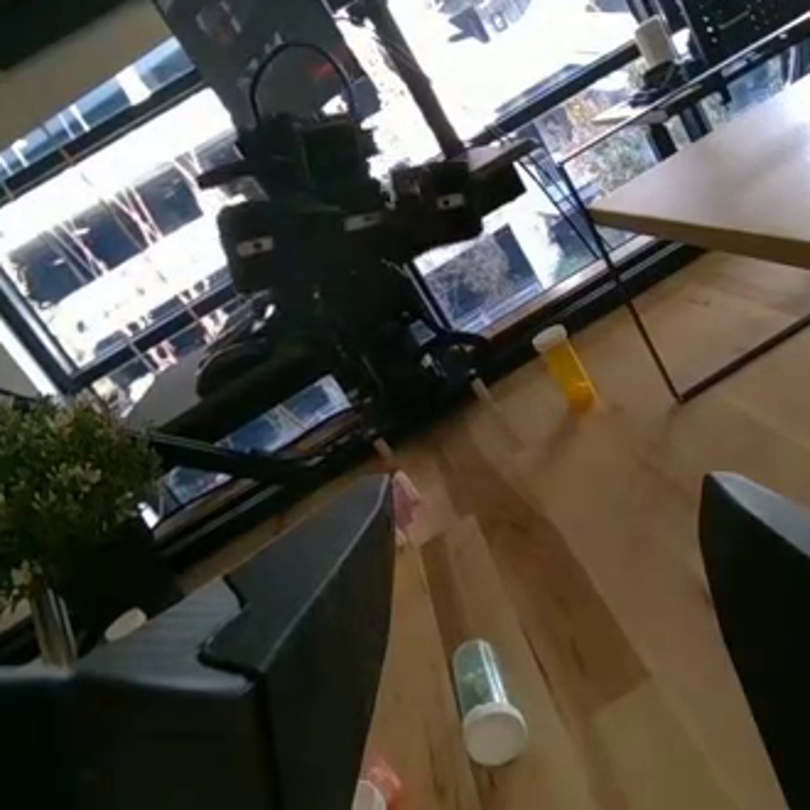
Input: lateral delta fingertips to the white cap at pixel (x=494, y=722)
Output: Left: 0.007m
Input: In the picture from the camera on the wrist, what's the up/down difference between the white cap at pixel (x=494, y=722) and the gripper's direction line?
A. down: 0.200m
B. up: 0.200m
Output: A
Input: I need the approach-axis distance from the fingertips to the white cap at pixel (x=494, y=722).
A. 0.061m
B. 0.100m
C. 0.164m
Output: C
